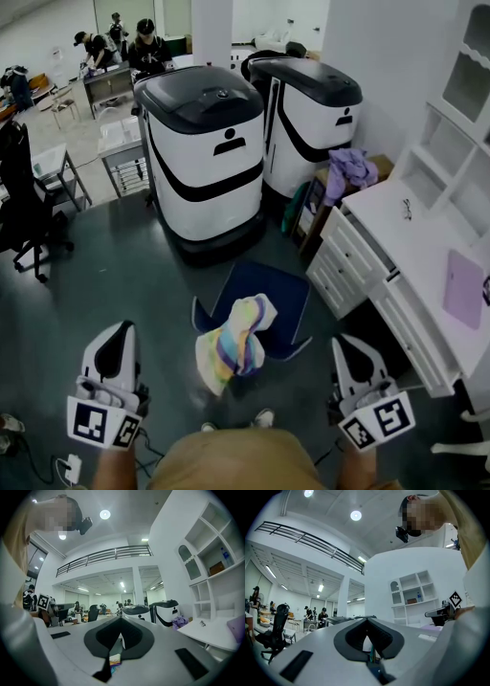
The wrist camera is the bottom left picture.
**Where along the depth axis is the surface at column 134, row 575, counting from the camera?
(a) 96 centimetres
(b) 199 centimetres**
(b)

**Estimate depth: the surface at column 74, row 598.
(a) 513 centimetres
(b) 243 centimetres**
(a)

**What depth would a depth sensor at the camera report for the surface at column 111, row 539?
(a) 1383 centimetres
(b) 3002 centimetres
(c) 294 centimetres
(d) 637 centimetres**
(c)

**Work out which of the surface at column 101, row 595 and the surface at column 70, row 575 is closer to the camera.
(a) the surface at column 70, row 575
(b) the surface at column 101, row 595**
(a)

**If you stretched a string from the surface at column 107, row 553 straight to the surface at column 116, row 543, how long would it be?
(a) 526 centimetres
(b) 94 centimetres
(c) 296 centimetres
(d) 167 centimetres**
(b)

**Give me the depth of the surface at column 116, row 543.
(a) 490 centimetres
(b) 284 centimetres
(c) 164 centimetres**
(b)

